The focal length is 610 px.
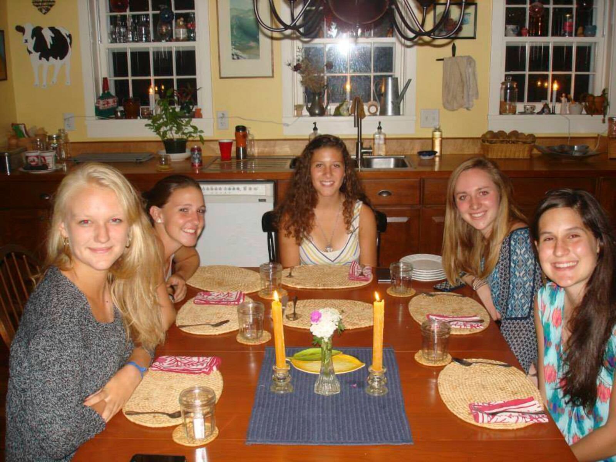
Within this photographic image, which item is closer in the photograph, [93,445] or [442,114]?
[93,445]

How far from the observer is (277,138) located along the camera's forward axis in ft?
14.6

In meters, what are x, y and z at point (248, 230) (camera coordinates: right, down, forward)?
(-0.39, 0.00, 3.93)

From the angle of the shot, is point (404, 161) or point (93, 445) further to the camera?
point (404, 161)

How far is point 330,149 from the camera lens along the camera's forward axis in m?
2.79

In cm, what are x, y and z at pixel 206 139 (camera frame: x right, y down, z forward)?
(-75, -68, 448)

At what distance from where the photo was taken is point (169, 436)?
133cm

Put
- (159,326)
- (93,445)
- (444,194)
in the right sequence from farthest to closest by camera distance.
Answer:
(444,194) → (159,326) → (93,445)

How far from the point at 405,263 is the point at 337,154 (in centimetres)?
77

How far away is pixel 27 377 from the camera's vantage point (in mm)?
1360

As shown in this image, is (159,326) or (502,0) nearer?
(159,326)

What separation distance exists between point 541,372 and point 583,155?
2.57 meters

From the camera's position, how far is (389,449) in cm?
127

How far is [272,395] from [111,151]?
348cm

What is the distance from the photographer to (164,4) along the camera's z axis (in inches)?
174

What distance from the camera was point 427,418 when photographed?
138 centimetres

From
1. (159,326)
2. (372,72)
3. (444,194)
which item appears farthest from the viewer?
(372,72)

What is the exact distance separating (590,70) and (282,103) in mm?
2279

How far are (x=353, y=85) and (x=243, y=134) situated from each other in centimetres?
93

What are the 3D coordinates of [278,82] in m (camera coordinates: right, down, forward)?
(-0.21, -1.06, 4.37)

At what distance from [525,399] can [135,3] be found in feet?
13.3

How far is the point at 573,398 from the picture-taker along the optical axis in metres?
1.65

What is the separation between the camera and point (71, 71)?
14.5 feet
